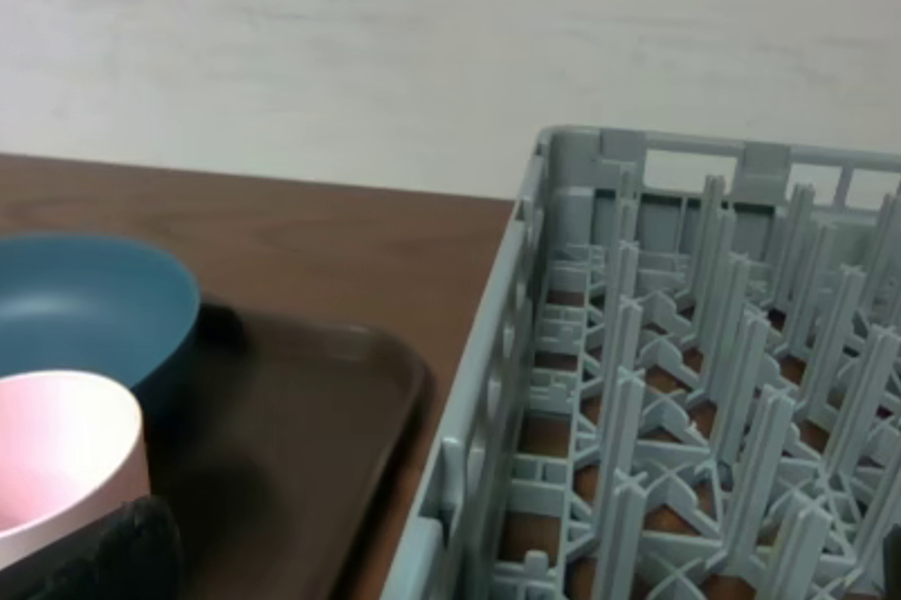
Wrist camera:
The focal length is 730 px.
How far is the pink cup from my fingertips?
229 millimeters.

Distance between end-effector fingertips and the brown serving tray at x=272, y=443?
285 millimeters.

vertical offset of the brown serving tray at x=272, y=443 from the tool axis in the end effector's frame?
141 millimeters down.

